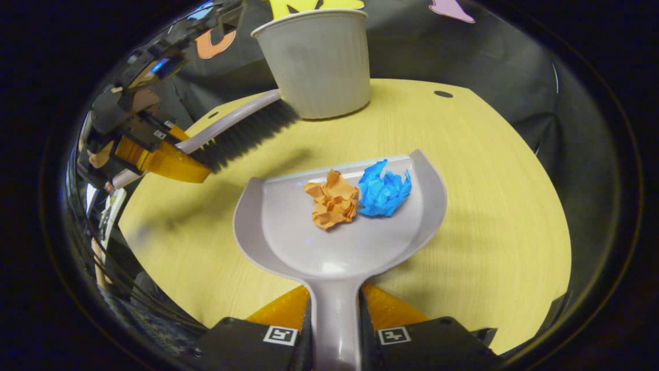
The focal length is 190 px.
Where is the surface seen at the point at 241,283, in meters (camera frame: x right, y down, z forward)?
(-0.103, 0.123, 0.173)

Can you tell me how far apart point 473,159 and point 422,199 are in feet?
0.508

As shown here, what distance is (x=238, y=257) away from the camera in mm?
199

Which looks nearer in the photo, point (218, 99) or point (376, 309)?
point (376, 309)

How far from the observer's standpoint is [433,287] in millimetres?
136

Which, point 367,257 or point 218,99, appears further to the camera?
point 218,99

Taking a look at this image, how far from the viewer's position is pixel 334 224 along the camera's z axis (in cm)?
18.5

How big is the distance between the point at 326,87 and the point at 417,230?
299 mm

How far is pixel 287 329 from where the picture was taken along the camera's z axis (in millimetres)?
60

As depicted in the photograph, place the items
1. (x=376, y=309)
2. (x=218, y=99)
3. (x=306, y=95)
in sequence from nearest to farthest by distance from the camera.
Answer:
(x=376, y=309) < (x=306, y=95) < (x=218, y=99)

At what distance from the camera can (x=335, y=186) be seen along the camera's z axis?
7.61 inches

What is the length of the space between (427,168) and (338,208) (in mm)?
102

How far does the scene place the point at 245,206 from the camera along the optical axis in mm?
191

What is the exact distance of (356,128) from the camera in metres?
0.330

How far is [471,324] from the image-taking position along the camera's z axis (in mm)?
93

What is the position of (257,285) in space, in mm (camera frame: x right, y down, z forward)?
(-80, 119, 170)

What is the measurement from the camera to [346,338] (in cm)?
7.2

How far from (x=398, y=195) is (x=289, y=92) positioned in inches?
11.61

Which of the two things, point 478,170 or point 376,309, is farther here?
point 478,170

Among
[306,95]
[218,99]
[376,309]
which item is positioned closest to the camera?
[376,309]

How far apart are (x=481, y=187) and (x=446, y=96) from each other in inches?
14.37

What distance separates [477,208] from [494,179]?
7.7 centimetres

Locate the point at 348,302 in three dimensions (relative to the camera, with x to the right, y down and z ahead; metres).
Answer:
(0.011, 0.082, 0.097)
